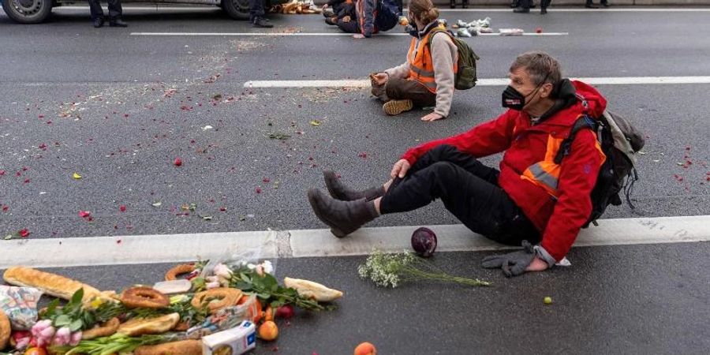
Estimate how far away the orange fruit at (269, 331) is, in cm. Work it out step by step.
Endpoints: (257, 331), (278, 331)
True size ≈ 9.8 cm
Size in the image = 278 - 257 = 21 px
Focal length ≈ 630 px
Distance = focal length · true size / size in the image = 630 · 9.8 / 21 = 294.0 cm
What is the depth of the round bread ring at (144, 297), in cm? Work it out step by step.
Endpoints: (119, 297), (169, 300)
True size ≈ 23.5 cm
Size in the image = √((169 - 119)² + (300 - 297)²) = 50 px
Distance = focal length · true size / size in the image = 630 · 23.5 / 50 = 296.1 cm
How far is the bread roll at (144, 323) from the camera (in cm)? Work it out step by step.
Endpoints: (117, 330), (179, 320)
True size ≈ 28.2 cm
Size in the image = √((179 - 117)² + (330 - 320)²) = 63 px
Distance = focal length · true size / size in the image = 630 · 28.2 / 63 = 282.0 cm
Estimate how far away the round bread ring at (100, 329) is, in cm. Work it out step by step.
Endpoints: (81, 338), (120, 321)
True size ≈ 18.7 cm
Size in the image = √((120 - 81)² + (338 - 321)²) = 43 px
Distance = focal length · true size / size in the image = 630 · 18.7 / 43 = 274.0 cm
